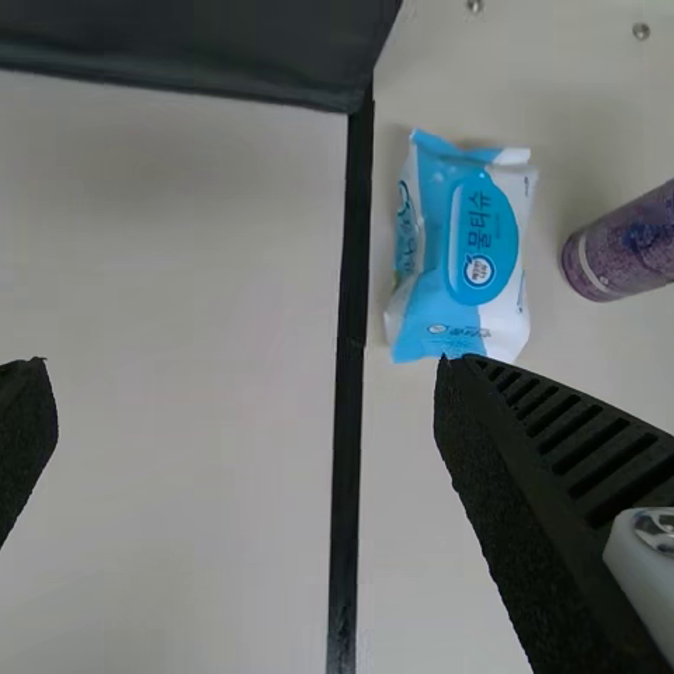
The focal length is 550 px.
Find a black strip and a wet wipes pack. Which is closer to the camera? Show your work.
Black strip: pixel (360, 141), depth ≈ 38.8 cm
Wet wipes pack: pixel (457, 305), depth ≈ 32.2 cm
Comparison: 32.2 < 38.8
Answer: wet wipes pack
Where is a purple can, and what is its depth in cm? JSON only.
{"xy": [671, 235], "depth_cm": 30.0}
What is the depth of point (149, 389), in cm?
34.0
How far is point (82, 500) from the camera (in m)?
0.324
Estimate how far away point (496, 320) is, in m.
0.328
